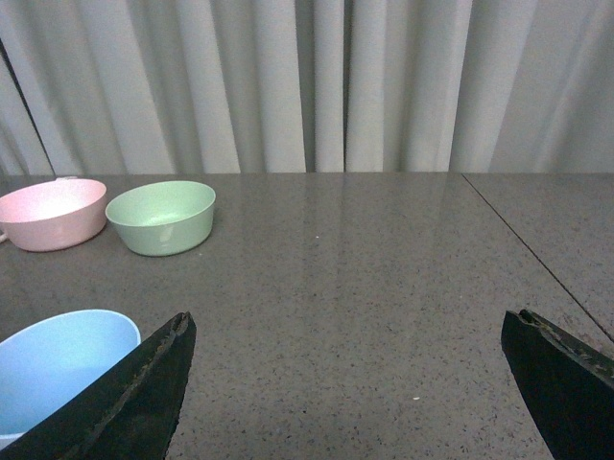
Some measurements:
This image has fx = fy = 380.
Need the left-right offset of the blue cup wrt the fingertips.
That's 15 centimetres left.
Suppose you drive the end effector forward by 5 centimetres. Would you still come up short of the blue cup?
yes
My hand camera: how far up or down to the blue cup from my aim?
Moving 10 centimetres down aligns it.
